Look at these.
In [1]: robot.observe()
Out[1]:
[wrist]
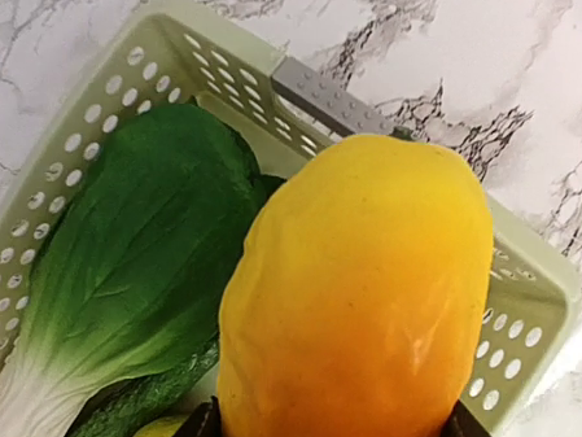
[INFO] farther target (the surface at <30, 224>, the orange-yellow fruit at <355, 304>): The surface at <30, 224>.
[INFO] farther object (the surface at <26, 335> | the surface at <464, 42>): The surface at <464, 42>.
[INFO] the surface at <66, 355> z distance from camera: 16.9 cm.
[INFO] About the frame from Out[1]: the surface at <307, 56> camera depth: 23.5 cm.
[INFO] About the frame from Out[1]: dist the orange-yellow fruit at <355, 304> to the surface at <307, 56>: 19.5 cm.
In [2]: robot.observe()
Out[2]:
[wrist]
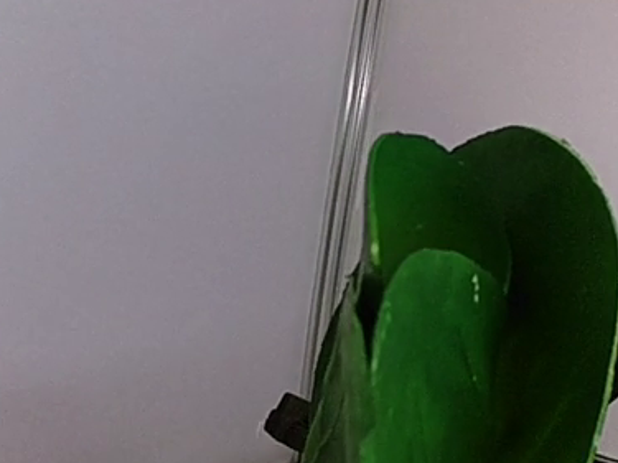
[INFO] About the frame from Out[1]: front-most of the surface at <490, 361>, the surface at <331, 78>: The surface at <490, 361>.
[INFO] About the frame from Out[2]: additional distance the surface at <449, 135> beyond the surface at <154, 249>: 11.2 cm.
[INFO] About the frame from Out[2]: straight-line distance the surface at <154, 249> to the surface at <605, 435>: 61.2 cm.
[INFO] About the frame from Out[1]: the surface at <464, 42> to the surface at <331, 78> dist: 8.4 cm.
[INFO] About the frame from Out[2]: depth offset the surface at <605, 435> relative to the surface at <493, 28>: -10.8 cm.
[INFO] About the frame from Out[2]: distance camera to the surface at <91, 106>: 55.8 cm.
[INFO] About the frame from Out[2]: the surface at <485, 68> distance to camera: 72.6 cm.
